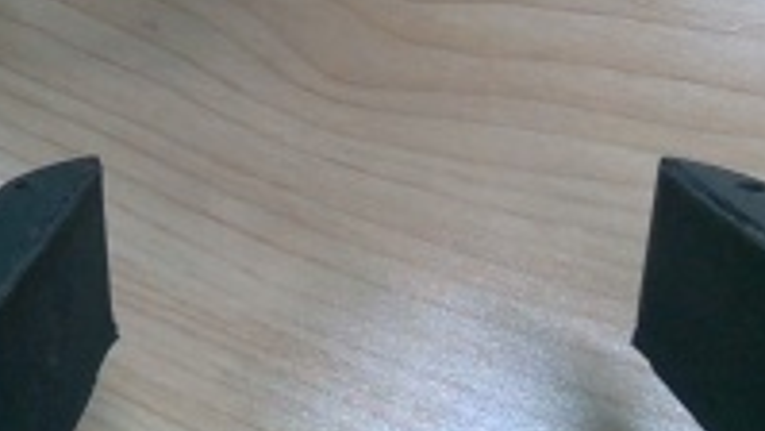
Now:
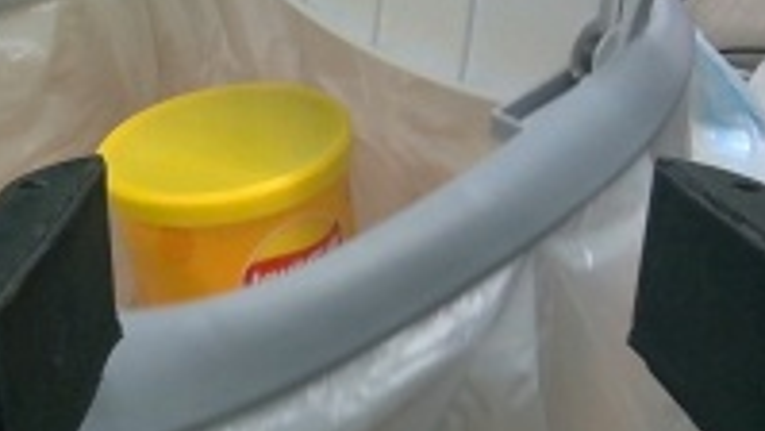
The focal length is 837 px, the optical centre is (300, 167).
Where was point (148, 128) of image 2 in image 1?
out of view
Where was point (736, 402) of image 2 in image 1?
on the gripper
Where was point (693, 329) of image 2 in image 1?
on the gripper
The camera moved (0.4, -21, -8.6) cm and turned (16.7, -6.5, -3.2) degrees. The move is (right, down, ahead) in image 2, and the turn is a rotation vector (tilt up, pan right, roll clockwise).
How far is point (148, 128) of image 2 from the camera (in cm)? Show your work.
Same point in image 1: out of view, so can't triangulate
Depth ~ 23.7 cm
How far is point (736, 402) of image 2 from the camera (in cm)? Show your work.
Same point in image 1: it moves with the camera, so can't triangulate
Depth ~ 8.2 cm
